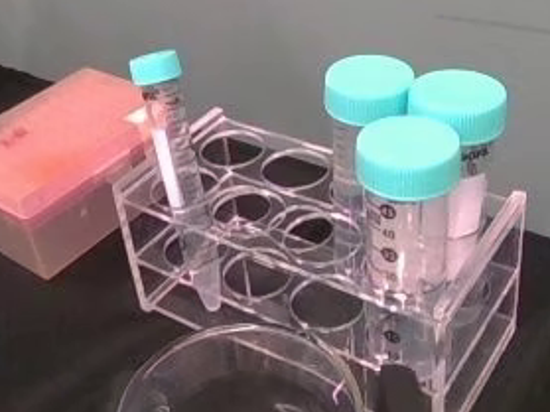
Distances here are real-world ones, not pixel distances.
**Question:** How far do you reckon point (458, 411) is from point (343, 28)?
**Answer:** 48.7 cm

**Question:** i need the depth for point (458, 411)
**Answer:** 32.2 cm

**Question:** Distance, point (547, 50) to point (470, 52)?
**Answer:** 6.6 cm

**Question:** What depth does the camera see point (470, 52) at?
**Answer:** 67.9 cm

